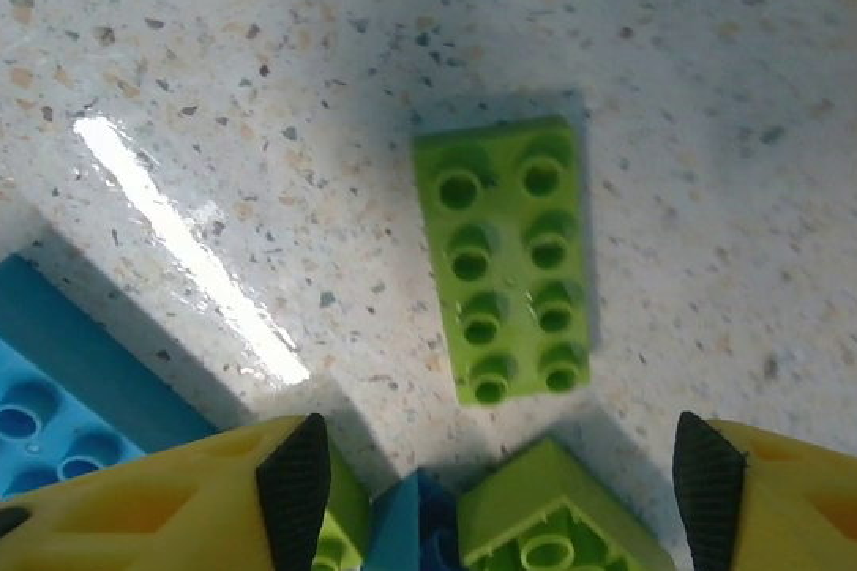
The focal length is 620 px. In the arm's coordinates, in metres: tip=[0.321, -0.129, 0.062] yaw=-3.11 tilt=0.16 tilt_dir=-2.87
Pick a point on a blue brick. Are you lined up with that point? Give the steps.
Blue brick: at (412, 538)
Where the gripper would land: (473, 308)
Offset right in the picture: about -0.017 m
Offset up in the picture: about -0.057 m
Picture right, in the arm's axes = (cos(yaw), sin(yaw)) = (cos(-3.11), sin(-3.11)) = (-1.000, -0.032)
Picture up, in the arm's axes = (-sin(yaw), cos(yaw)) = (0.032, -1.000)
Move = offset right * picture right + offset up * picture up = -0.017 * (-1.000, -0.032) + (-0.057) * (0.032, -1.000) = (0.015, 0.058) m
New position = tip + move = (0.321, -0.129) + (0.015, 0.058) = (0.336, -0.071) m
Length of the move = sqrt(0.015^2 + 0.058^2) = 0.060 m
Lined up (within 0.02 m)? 0.060 >= 0.02, so no
